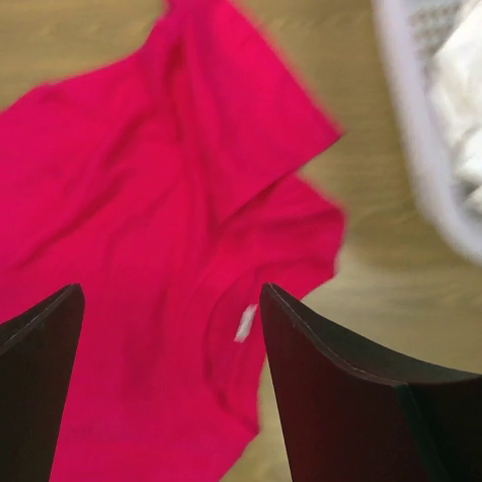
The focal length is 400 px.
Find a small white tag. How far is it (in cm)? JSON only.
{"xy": [249, 314], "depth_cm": 33.1}
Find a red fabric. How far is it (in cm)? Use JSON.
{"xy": [137, 180], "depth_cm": 35.2}
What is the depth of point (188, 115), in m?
0.35
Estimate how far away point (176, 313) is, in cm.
33.7
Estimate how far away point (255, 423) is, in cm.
32.2
